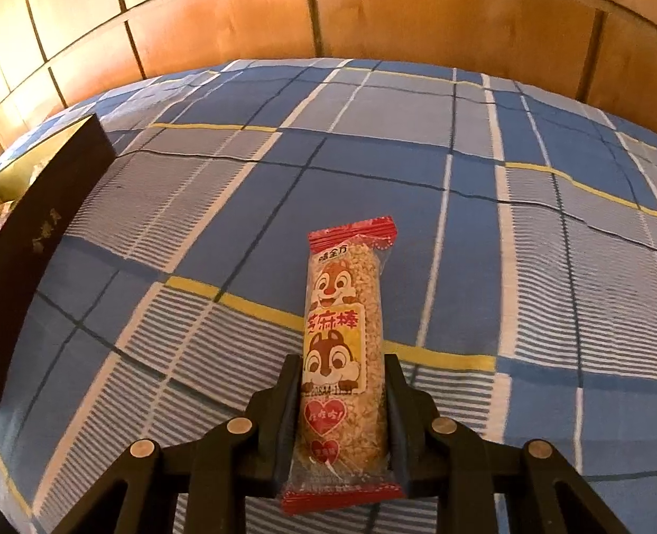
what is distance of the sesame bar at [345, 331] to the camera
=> approx. 10.6 centimeters
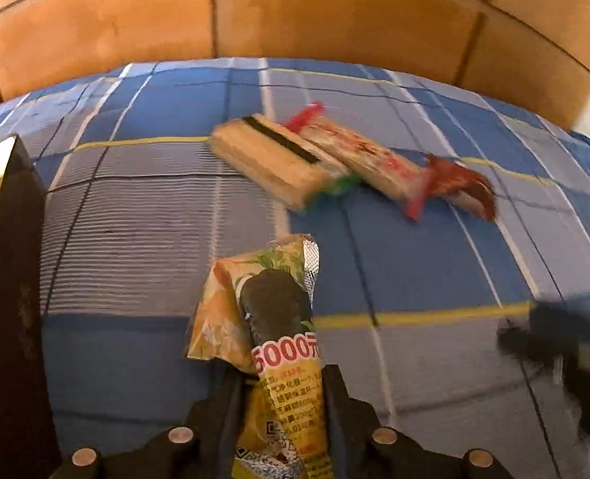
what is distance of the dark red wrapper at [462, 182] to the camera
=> approx. 20.8 centimeters
